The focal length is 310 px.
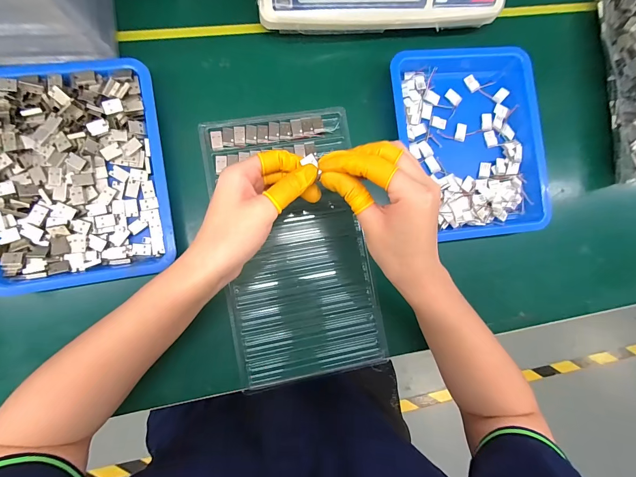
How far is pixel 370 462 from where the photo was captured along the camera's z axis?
26.1cm

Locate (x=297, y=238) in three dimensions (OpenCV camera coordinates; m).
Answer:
(-0.023, 0.000, 0.352)

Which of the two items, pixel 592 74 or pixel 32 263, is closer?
pixel 32 263

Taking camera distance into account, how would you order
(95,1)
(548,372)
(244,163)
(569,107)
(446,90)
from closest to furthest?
(244,163)
(95,1)
(446,90)
(569,107)
(548,372)

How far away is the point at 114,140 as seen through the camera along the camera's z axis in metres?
0.320

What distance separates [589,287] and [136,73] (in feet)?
1.912

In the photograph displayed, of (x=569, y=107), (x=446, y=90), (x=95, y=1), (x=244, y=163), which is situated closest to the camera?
(x=244, y=163)

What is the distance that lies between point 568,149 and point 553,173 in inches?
1.42

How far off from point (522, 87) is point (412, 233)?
0.293 metres

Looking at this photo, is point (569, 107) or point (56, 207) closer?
point (56, 207)

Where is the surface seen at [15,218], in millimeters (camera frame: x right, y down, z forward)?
(-290, -20, 301)

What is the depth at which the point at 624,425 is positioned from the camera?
1320 mm

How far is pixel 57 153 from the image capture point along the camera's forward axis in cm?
31.0

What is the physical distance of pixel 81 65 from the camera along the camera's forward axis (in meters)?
0.311

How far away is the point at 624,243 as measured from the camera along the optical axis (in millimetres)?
411

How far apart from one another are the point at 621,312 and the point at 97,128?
1.852 m

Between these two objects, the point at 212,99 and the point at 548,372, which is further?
the point at 548,372

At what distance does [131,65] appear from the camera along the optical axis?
317mm

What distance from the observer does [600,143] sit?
16.10 inches

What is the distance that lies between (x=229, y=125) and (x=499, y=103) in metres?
0.322

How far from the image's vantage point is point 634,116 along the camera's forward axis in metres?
0.371

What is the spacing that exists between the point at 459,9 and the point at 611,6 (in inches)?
7.82

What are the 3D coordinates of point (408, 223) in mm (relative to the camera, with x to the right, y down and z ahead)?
(64, -11, 223)
